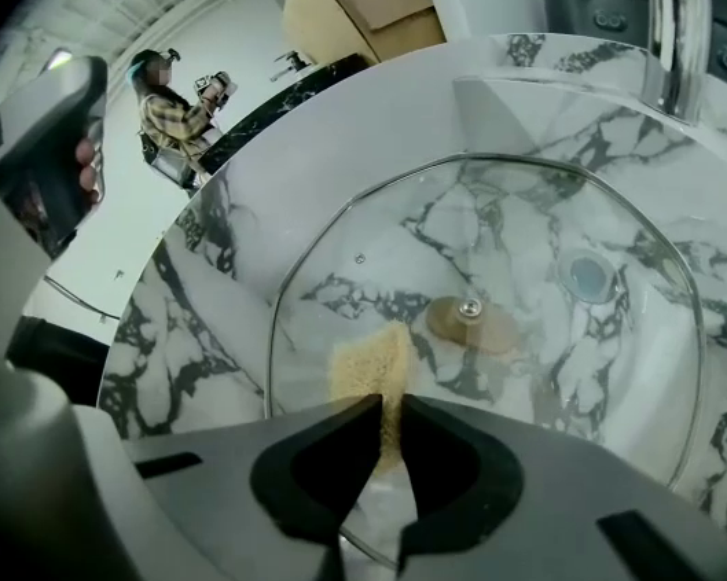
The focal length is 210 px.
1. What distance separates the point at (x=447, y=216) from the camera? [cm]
Approximately 22.6 centimeters
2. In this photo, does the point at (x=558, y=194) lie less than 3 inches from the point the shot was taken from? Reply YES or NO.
NO
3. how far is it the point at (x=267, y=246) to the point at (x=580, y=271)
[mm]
Approximately 298 millimeters
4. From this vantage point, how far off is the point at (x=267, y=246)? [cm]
Approximately 20.2 centimeters
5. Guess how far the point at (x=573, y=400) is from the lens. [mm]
Approximately 89 millimeters
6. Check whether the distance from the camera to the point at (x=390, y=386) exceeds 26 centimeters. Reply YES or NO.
NO
